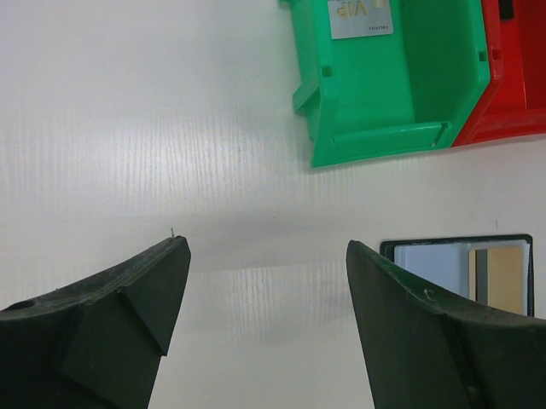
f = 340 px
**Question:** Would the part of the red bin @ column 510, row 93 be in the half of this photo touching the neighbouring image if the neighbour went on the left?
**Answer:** no

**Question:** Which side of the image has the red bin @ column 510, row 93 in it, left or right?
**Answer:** right

